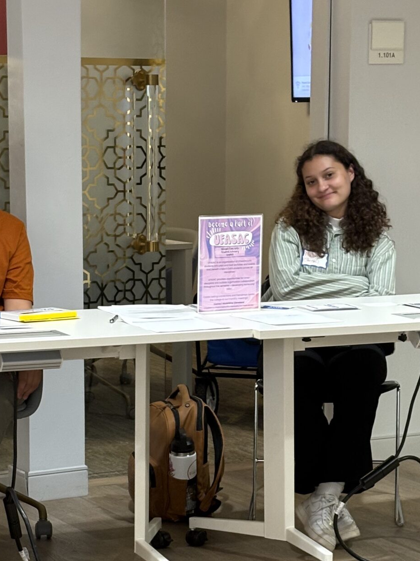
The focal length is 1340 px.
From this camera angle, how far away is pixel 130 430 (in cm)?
535

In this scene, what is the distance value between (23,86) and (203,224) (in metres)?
1.07

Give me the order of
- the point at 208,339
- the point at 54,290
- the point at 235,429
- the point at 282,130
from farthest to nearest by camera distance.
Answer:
the point at 282,130 → the point at 235,429 → the point at 54,290 → the point at 208,339

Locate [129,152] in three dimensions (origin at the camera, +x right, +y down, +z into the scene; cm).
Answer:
(-30, -47, 497)

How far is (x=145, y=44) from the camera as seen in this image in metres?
4.96

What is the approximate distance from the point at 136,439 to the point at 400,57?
2.06 m

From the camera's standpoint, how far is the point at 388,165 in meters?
5.17

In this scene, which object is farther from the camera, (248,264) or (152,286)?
(152,286)

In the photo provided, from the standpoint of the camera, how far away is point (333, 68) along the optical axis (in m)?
5.16

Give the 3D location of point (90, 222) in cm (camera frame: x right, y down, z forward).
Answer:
(-44, -21, 492)

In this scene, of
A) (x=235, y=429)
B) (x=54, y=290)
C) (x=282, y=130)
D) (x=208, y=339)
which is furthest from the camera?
(x=282, y=130)

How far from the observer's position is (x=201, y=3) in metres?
8.16

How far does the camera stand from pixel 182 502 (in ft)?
14.0

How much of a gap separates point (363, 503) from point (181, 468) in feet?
2.81

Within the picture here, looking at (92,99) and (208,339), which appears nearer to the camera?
(208,339)

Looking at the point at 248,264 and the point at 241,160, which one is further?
the point at 241,160

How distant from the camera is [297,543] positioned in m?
3.93

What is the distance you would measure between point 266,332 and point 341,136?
64.8 inches

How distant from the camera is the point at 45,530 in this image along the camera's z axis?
421cm

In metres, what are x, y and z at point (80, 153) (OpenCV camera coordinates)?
(-0.45, -0.44, 4.67)

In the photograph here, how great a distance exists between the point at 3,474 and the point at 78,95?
1.38 meters

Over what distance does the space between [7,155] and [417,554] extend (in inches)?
79.5

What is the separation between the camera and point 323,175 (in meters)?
4.37
